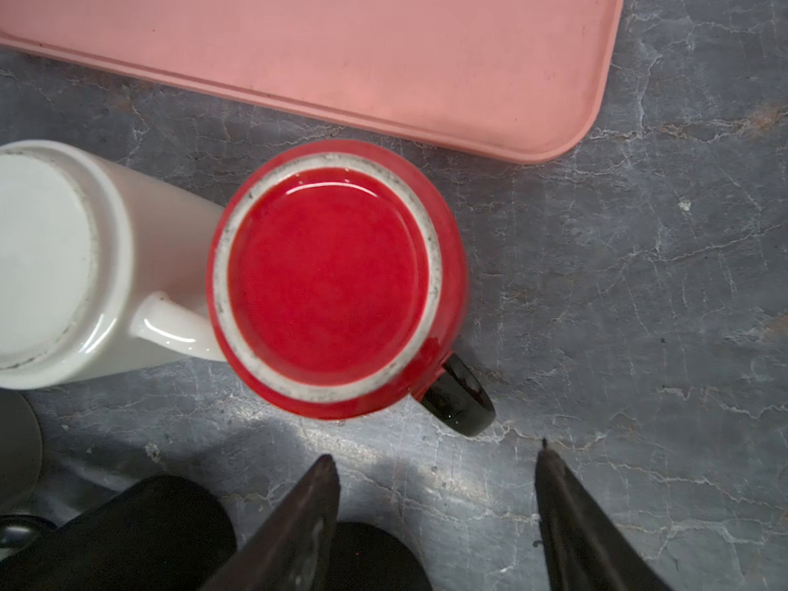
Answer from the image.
- Going to the white mug and then back again, does the gripper move leftward first, in the camera's view?
= yes
- Is the white mug farther from the left or right edge of the photo?
= right
